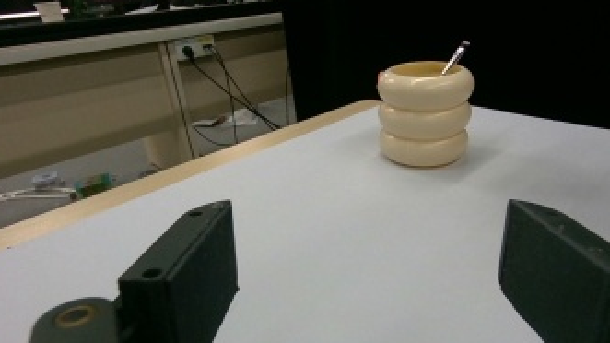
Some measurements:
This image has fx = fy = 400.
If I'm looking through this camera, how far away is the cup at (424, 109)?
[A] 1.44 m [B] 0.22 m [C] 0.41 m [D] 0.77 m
[C]
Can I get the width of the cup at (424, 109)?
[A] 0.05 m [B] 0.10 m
[B]
